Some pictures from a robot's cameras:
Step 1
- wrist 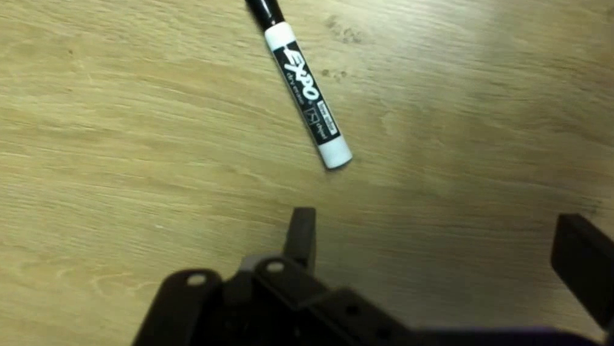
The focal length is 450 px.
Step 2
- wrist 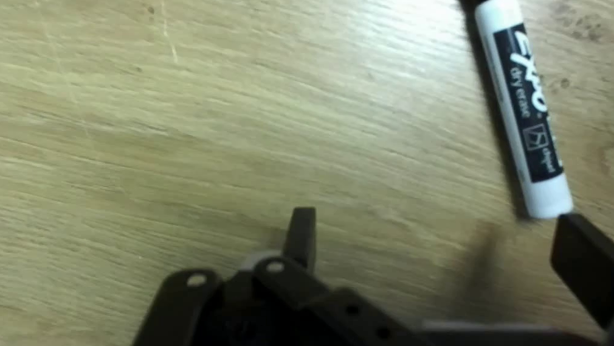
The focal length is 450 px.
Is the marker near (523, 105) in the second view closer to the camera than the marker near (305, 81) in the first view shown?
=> yes
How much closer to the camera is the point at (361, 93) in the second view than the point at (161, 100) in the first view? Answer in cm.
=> 10.9 centimeters
